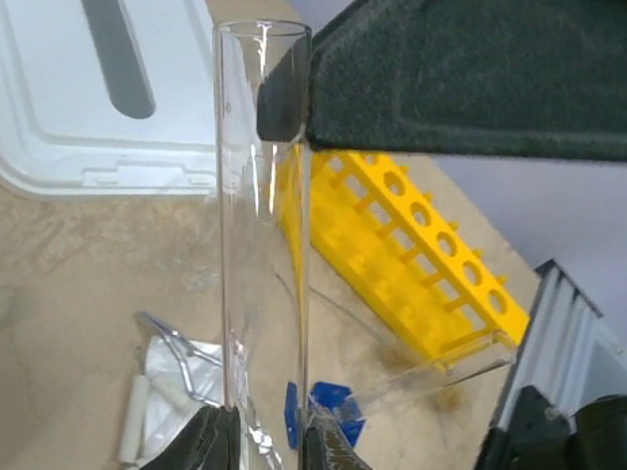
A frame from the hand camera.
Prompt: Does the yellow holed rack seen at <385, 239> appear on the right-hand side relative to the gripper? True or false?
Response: true

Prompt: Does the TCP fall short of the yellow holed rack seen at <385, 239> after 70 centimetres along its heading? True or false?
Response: false

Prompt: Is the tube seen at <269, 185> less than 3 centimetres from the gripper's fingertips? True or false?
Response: false

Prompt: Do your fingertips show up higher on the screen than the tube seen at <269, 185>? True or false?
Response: false

